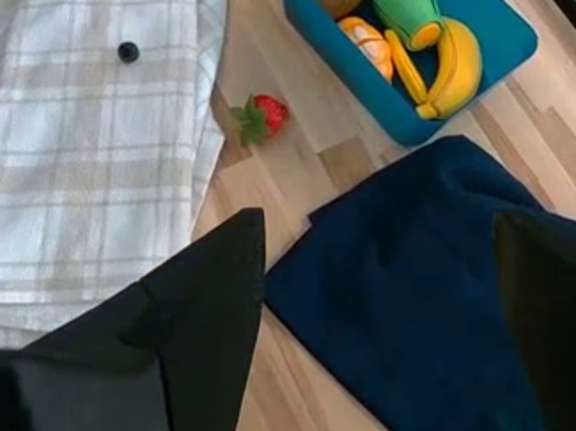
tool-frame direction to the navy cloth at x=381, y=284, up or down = down
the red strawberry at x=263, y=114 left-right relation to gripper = left
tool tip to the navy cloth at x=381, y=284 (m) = 0.31
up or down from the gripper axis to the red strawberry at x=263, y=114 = down
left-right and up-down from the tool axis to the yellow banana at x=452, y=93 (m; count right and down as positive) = (0.08, 0.07)
